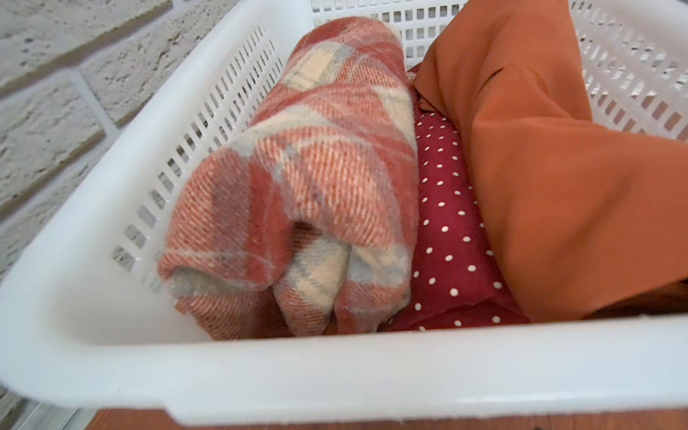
Depth-wise, of the polka-dot skirt at (x=445, y=217) and the plaid skirt at (x=314, y=180), the nearer is the plaid skirt.
Relative to the camera, the surface at (x=187, y=297) sits at a depth of 13.0 cm.
From the viewpoint of this photo, the white basket at (x=367, y=378) is 7.9 cm away.
From the camera's viewpoint, the closer of the surface at (x=157, y=33) and the rust-orange skirt at (x=601, y=180) is the rust-orange skirt at (x=601, y=180).
